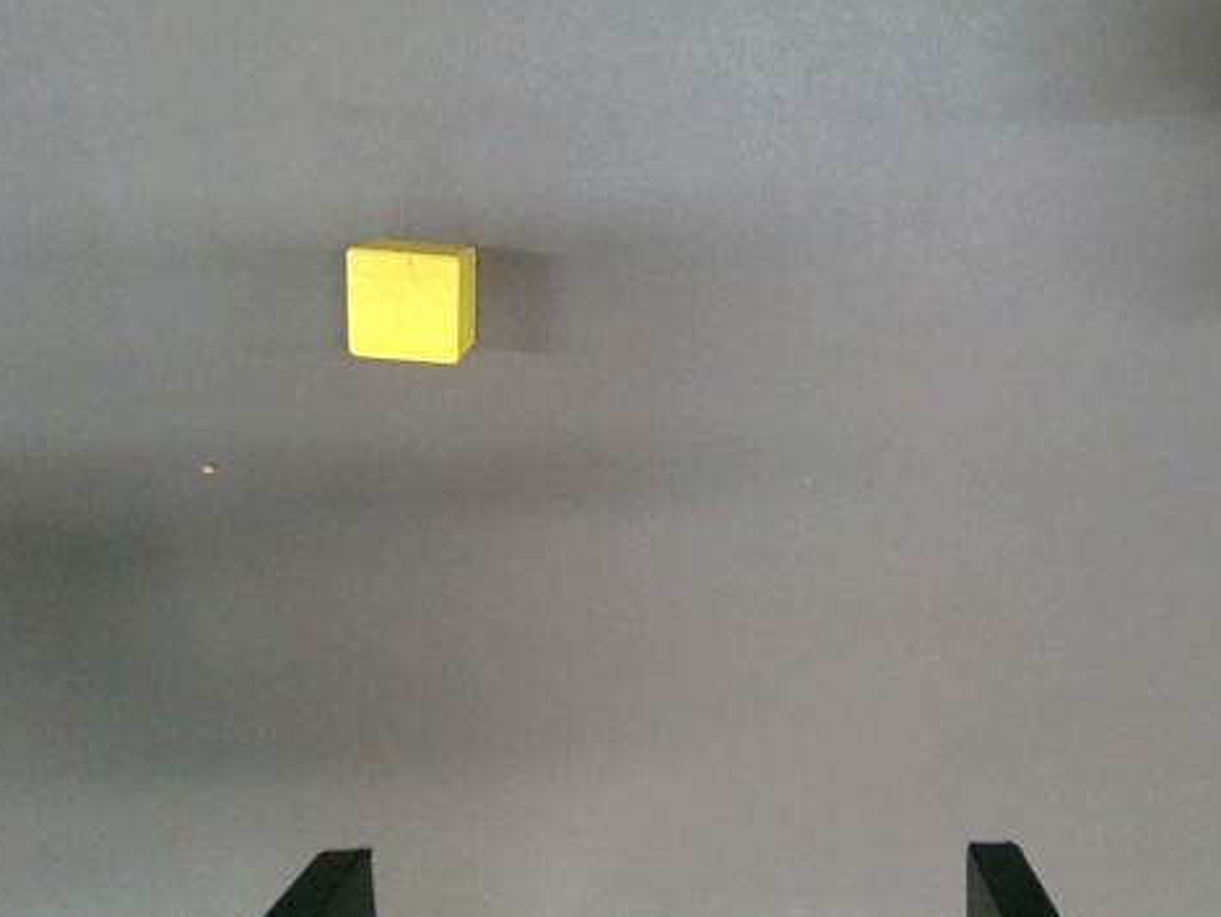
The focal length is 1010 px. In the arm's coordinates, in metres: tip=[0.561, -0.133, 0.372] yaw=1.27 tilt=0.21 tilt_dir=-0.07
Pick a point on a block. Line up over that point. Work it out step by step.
Block: pixel (406, 302)
Spot straight below the gripper: (674, 382)
Error right in the picture: about -0.117 m
Error up in the picture: about 0.051 m
Picture right, in the arm's axes = (cos(yaw), sin(yaw)) = (cos(1.27), sin(1.27)) = (0.296, 0.955)
Picture up, in the arm's axes = (-sin(yaw), cos(yaw)) = (-0.955, 0.296)
Move = error right * picture right + error up * picture up = -0.117 * (0.296, 0.955) + 0.051 * (-0.955, 0.296) = (-0.083, -0.097) m
New position = tip + move = (0.561, -0.133) + (-0.083, -0.097) = (0.478, -0.230) m
Distance to move = sqrt((-0.083)^2 + (-0.097)^2) = 0.128 m
Already lined up (within 0.02 m)? 0.128 >= 0.02, so no
